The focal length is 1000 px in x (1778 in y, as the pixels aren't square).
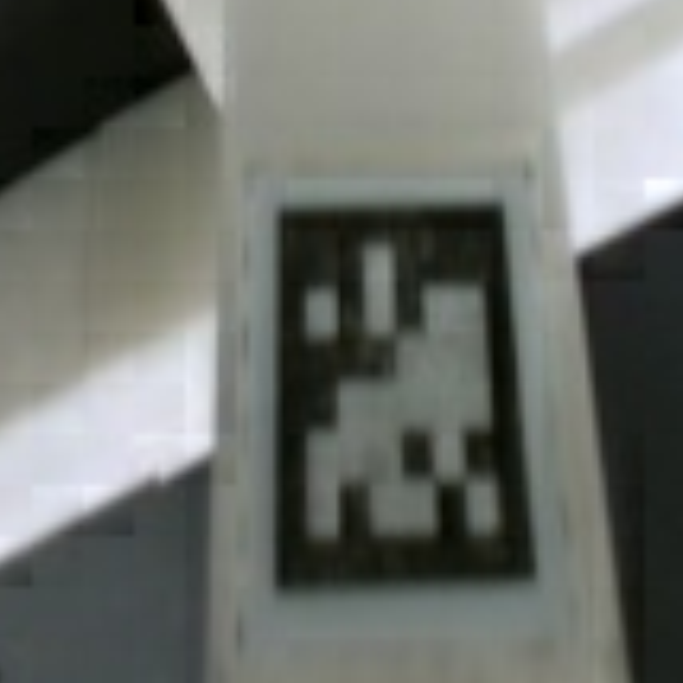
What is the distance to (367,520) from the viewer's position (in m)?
0.08

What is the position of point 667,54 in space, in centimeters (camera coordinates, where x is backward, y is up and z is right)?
(-14.0, 2.3, 4.6)

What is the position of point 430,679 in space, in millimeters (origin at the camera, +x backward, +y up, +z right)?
(-69, -13, 6)

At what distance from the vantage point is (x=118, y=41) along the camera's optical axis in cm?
17.1

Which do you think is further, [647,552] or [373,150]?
[647,552]

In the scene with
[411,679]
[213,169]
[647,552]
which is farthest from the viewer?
[647,552]

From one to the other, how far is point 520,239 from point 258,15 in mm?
29

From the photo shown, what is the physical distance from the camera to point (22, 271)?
0.18 metres

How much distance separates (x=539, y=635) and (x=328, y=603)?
0.049 feet

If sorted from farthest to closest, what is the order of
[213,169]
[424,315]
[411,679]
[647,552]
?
[647,552], [213,169], [424,315], [411,679]

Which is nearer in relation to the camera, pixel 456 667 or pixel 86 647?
pixel 456 667

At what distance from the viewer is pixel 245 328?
0.09m

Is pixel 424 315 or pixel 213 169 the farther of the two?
pixel 213 169

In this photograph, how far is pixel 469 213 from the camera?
0.09 m

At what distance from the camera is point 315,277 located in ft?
0.30

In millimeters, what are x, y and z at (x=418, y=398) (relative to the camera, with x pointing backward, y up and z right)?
(-87, -3, 7)

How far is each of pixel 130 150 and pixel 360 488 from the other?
0.10 metres

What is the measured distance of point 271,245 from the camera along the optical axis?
3.61 inches

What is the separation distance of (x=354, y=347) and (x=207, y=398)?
0.08 m

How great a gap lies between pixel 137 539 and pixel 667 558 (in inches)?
5.66

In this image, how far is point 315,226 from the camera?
9.2 cm

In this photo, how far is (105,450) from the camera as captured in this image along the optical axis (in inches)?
6.87
